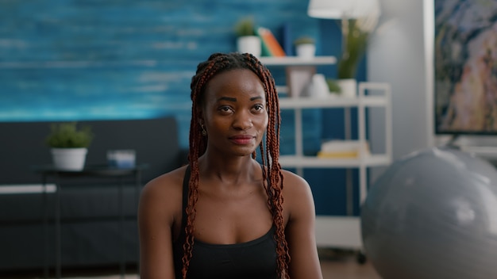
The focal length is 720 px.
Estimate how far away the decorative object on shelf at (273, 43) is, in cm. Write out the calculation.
Endpoints: (259, 27), (279, 56)
Actual span ≈ 23.5 cm
Apparent span = √((279 - 259)² + (56 - 27)²) = 35 px
Distance from the camera = focal length × actual span / apparent span = 720 × 23.5 / 35 = 483.4 cm
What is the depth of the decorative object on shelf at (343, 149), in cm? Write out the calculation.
Endpoints: (320, 148), (368, 148)
Actual span ≈ 28.5 cm
Apparent span = 368 - 320 = 48 px
Distance from the camera = focal length × actual span / apparent span = 720 × 28.5 / 48 = 427.5 cm
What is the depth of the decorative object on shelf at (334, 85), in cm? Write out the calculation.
Endpoints: (331, 78), (336, 93)
Actual span ≈ 9.5 cm
Apparent span = √((336 - 331)² + (93 - 78)²) = 16 px
Distance from the camera = focal length × actual span / apparent span = 720 × 9.5 / 16 = 427.5 cm
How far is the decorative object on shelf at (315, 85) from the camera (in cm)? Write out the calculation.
Endpoints: (301, 94), (329, 93)
Actual span ≈ 16.8 cm
Apparent span = √((329 - 301)² + (94 - 93)²) = 28 px
Distance from the camera = focal length × actual span / apparent span = 720 × 16.8 / 28 = 432.0 cm
